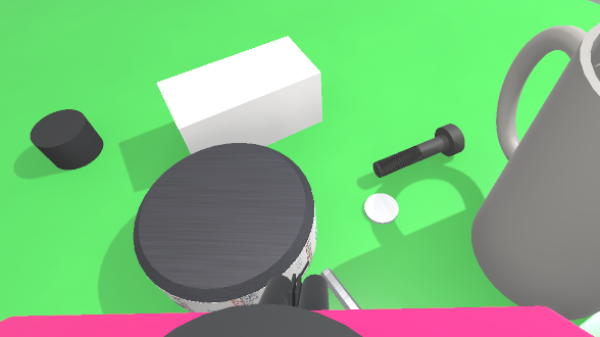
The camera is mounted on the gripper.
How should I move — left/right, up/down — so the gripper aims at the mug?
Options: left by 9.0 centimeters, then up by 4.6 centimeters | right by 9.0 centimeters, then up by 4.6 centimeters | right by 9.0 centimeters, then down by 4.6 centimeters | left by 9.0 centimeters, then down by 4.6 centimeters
right by 9.0 centimeters, then up by 4.6 centimeters
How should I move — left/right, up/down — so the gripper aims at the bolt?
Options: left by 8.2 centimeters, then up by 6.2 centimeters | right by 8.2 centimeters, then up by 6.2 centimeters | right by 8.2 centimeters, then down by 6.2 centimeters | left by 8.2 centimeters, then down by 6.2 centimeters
right by 8.2 centimeters, then up by 6.2 centimeters
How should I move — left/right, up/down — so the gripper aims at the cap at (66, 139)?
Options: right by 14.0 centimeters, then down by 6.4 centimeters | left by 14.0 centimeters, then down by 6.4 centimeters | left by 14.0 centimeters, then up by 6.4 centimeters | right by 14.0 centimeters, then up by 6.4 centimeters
left by 14.0 centimeters, then up by 6.4 centimeters
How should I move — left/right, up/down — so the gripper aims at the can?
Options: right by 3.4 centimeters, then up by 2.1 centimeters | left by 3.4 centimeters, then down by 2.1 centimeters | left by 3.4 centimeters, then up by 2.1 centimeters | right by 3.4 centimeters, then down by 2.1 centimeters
left by 3.4 centimeters, then up by 2.1 centimeters
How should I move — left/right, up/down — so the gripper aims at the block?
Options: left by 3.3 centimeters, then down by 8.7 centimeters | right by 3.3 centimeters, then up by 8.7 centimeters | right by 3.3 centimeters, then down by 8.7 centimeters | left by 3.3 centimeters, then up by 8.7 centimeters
left by 3.3 centimeters, then up by 8.7 centimeters
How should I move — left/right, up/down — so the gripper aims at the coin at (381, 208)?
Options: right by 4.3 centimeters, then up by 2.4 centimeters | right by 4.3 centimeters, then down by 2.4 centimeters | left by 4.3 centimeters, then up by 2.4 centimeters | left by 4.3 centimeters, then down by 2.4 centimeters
right by 4.3 centimeters, then up by 2.4 centimeters
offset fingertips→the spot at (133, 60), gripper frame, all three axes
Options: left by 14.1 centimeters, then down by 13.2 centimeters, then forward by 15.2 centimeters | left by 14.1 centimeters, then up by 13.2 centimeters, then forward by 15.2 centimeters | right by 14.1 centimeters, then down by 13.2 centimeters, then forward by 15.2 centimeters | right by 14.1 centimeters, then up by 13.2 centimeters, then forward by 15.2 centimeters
left by 14.1 centimeters, then up by 13.2 centimeters, then forward by 15.2 centimeters
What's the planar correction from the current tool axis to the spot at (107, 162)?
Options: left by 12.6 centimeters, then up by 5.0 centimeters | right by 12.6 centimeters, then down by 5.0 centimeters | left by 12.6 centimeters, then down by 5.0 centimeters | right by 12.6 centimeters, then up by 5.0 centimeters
left by 12.6 centimeters, then up by 5.0 centimeters
